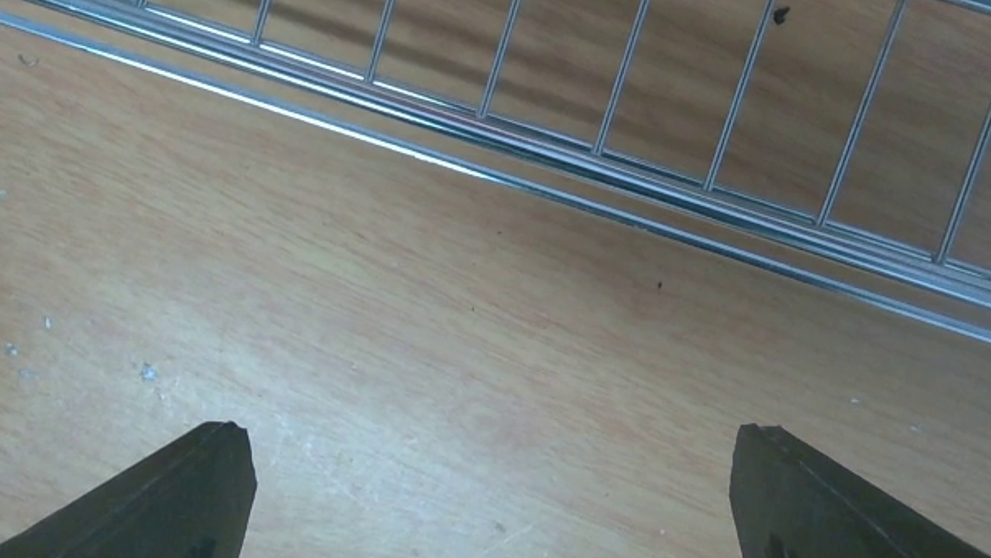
Q: How far is the dish rack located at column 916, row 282 beyond where the jaws currently end, along the gripper axis? A rough figure will do. Use a full sentence.
A: Ignoring sideways offset, the dish rack is ahead of the fingertips along the approach axis by 4 in.
